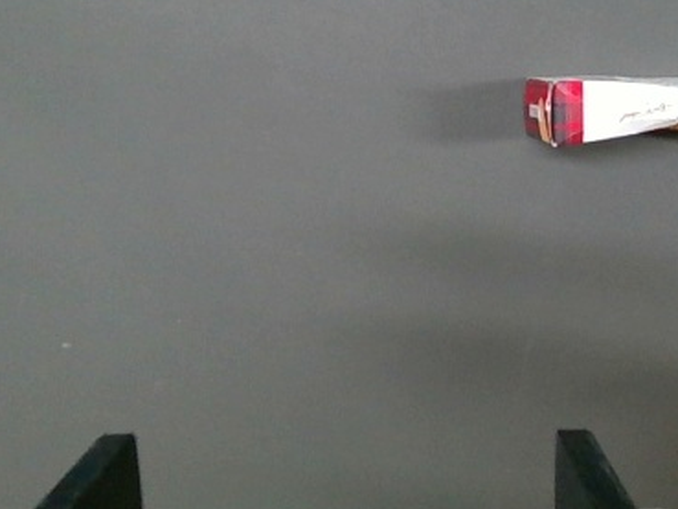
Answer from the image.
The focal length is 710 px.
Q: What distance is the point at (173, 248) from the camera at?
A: ~584 millimetres
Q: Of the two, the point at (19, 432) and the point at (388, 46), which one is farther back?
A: The point at (19, 432)
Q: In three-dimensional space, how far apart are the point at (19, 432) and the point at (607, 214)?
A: ~530 millimetres
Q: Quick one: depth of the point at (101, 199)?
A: ~579 millimetres
